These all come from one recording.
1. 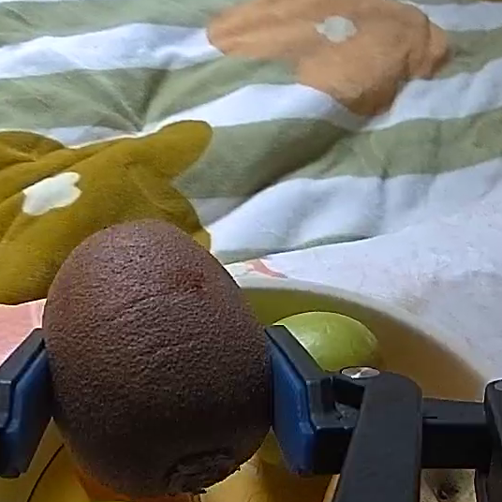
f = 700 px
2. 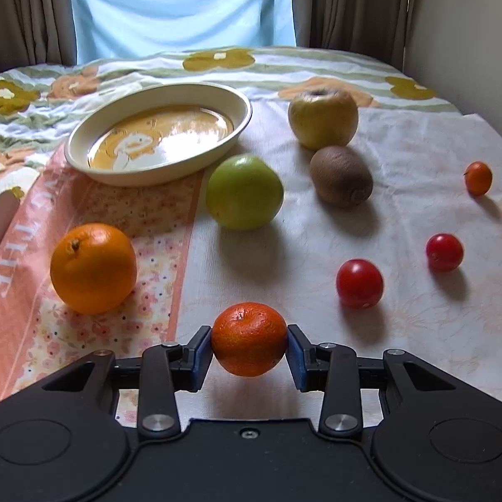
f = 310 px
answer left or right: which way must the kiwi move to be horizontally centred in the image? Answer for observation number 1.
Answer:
right
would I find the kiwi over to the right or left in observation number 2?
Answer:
right
